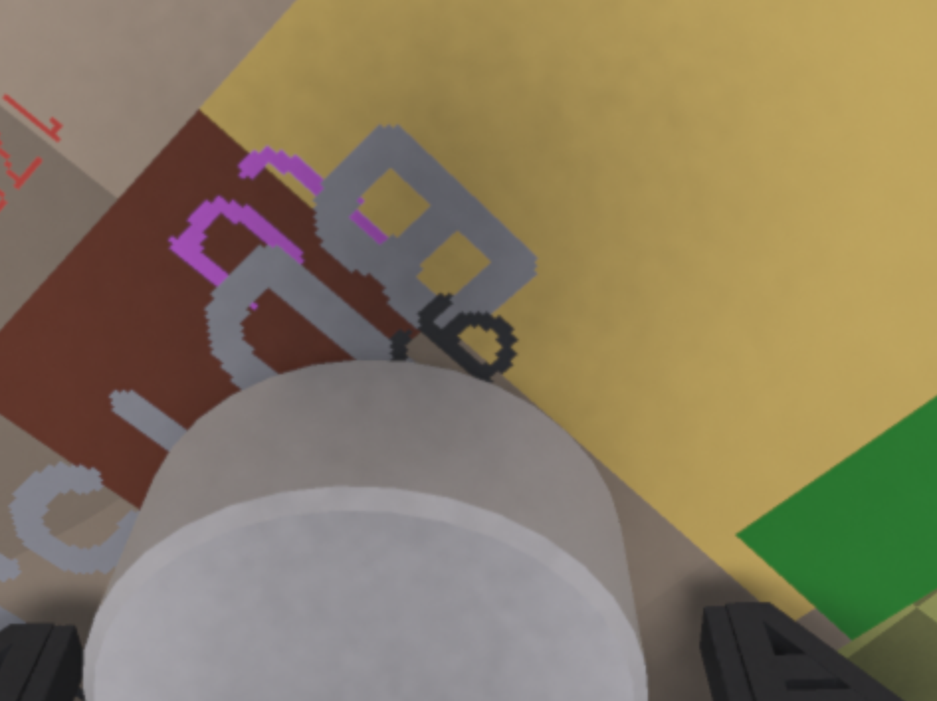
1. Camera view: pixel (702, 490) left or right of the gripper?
right
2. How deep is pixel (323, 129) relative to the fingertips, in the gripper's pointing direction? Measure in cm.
about 1.0 centimeters
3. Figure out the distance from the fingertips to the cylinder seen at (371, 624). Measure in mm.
about 20 millimeters
